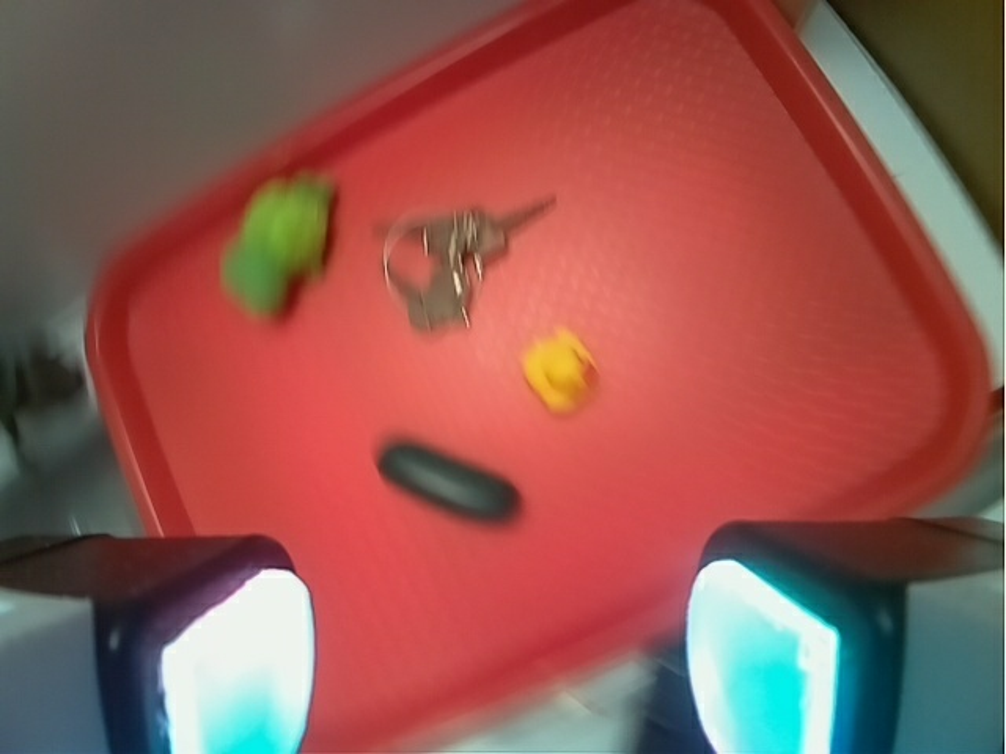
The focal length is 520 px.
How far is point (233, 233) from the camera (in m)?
0.283
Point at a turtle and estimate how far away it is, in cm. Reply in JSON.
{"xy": [279, 244], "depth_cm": 26.1}
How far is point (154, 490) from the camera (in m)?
0.277
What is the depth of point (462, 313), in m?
0.256
